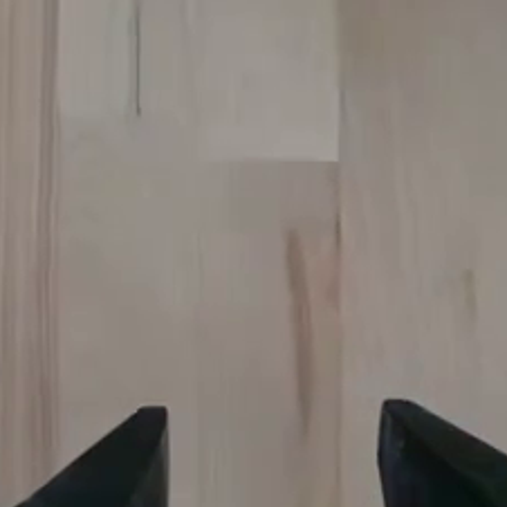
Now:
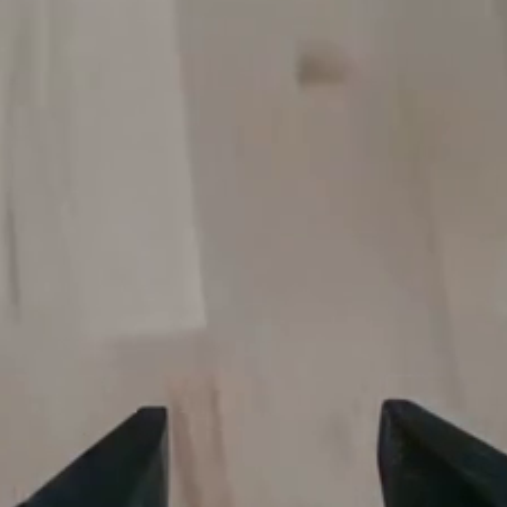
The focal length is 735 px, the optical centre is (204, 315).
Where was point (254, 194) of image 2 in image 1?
[405, 12]
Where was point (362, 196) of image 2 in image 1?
out of view
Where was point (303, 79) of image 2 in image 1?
out of view
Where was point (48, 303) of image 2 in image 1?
[170, 116]
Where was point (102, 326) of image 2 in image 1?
[225, 145]
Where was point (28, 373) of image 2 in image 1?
[145, 188]
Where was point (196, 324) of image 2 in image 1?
[325, 152]
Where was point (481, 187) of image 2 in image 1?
out of view
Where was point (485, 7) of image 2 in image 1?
out of view
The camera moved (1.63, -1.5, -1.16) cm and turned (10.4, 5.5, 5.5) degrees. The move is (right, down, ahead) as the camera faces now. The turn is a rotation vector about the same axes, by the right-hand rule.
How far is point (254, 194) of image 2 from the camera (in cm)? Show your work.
Same point in image 1: (405, 12)
Lens distortion: small
Without the rotation = (405, 12) rotated by (-10.4, -5.5, -5.5) degrees = (300, 150)
Disparity in x = 300 - 254 = 46 px
Pixels from centre = 300 - 204 = 96 px
Depth = (focal length · move right - pixels from centre · move ahead) / disparity = (735 · 1.63 - 96 · (-1.16)) / 46 = (1198.05 - (-111.36)) / 46 = 1309.41 / 46 = 28.5 cm
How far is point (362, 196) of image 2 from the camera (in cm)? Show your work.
Same point in image 1: out of view, so can't triangulate
Estimated depth ≈ 28.8 cm
